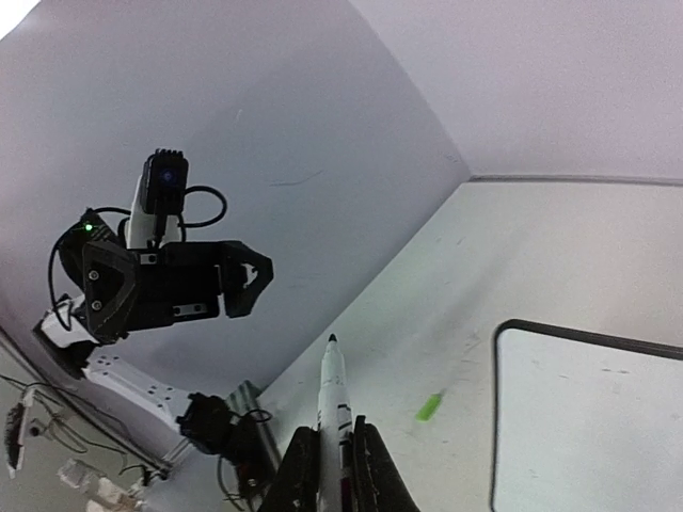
Q1. what is distance of point [343, 443] to the camera
Measure in inches.
A1. Estimated at 3.3 inches.

Q2. How far away does point [425, 17] sit from the point where this was shot in inches?
A2. Roughly 23.1 inches.

Q3. Could you check which is nearer to the camera, point [528, 114] or point [194, 373]?
A3. That's point [528, 114].

Q4. Can you estimate how far point [343, 443] is from point [270, 138] in inches?
A4. ~27.3 inches

Q5. how far apart point [498, 125] and point [528, 114]
Measure in inches.
A5. 3.5 inches or so.

Q6. Depth reading at point [498, 125] in inches?
A6. I'd say 26.5 inches.

Q7. Looking at this photo, what's the depth of point [270, 138] in inches?
A7. 27.7 inches.

